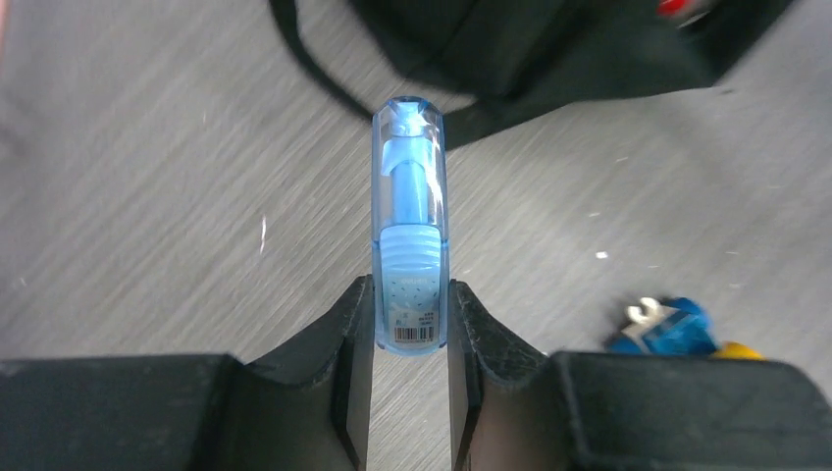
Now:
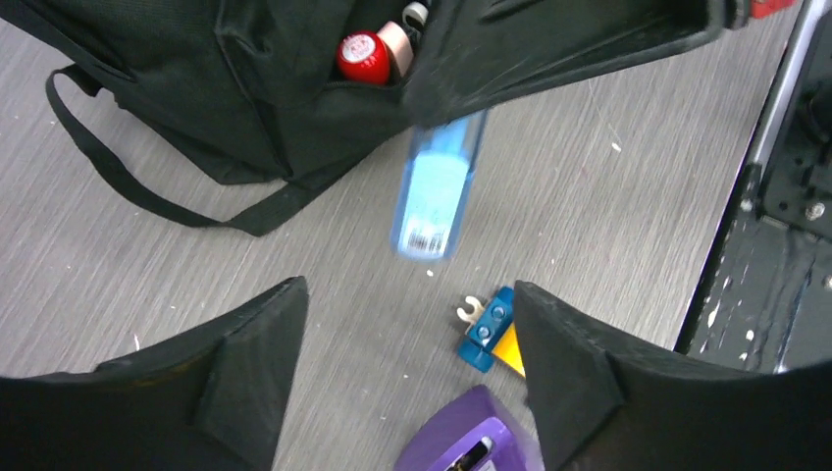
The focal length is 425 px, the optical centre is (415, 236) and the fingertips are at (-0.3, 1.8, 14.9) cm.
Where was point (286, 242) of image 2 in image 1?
[456, 169]
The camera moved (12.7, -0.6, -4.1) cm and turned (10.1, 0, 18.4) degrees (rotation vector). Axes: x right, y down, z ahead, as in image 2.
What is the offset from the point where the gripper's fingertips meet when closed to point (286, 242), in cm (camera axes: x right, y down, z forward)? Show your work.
In image 1: (456, 169)
Lens distortion: small
Without the rotation = (456, 169) rotated by (-10.1, 0, -18.4) degrees = (444, 234)
Parallax in x = 444 − 286 = 158 px
Pixels from centre = 444 − 415 = 29 px
Depth = (focal length × move right − pixels from centre × move ahead) ÷ parallax = (425 × 12.7 − 29 × (-4.1)) ÷ 158 = (5397.5 − (-118.9)) ÷ 158 = 5516.4 ÷ 158 = 34.9 cm
Right of the camera = (x − centre x) × depth ÷ focal length = (286 − 415) × 34.9 ÷ 425 = -10.6 cm
Down from the camera = (y − centre y) × depth ÷ focal length = (242 − 236) × 34.9 ÷ 425 = 0.5 cm
Offset = (right, down, depth) − fingertips = (-10.6, 0.5, 34.9) − (-0.3, 1.8, 14.9) = (-10.3, -1.3, 20.0) cm
Would the fingertips close on that exact spot? no
